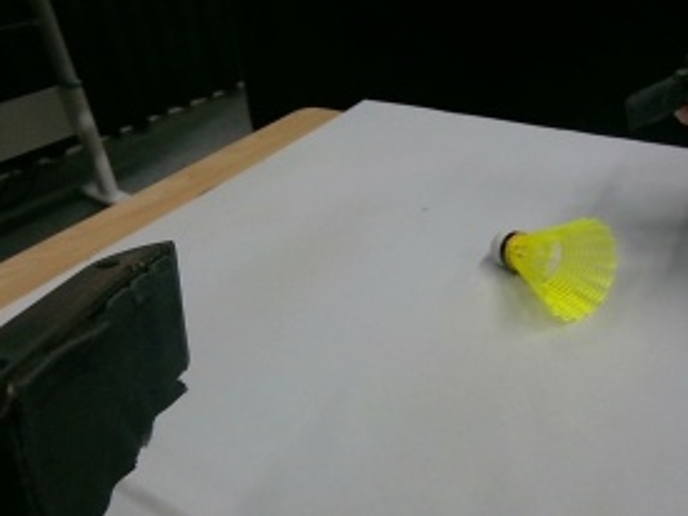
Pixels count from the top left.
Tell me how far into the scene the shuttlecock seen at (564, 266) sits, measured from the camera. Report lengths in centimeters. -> That's 34.4 centimeters.
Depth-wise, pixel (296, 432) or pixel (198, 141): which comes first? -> pixel (296, 432)
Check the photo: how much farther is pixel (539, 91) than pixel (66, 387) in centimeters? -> That's about 91.5 centimeters.
